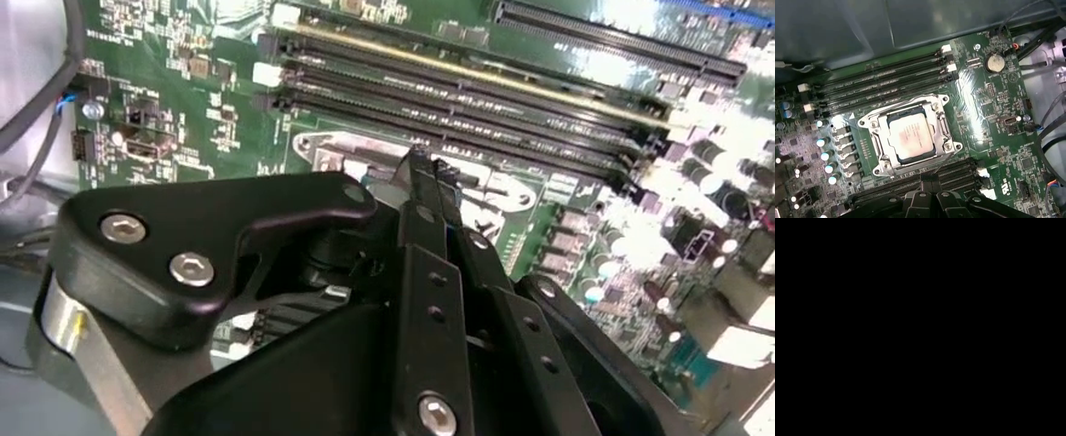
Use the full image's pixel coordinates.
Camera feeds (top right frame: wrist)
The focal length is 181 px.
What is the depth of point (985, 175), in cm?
19.1
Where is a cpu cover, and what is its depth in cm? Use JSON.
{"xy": [935, 119], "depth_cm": 19.5}
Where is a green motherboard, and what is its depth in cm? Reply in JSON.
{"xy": [993, 113], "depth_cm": 20.7}
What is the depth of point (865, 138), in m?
0.195
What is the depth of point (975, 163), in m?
0.192
